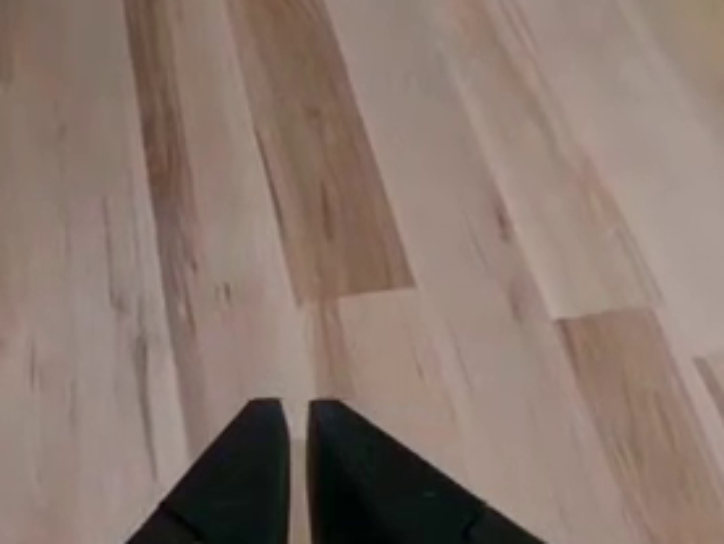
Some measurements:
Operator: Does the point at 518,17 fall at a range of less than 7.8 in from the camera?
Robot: No.
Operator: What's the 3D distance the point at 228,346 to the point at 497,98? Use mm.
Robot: Just about 161 mm.
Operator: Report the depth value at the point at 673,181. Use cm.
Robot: The depth is 35.2 cm.
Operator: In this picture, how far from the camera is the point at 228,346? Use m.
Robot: About 0.277 m from the camera.
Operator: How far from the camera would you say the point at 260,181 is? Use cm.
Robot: 31.6 cm from the camera.
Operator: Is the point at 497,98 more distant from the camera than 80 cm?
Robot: No.
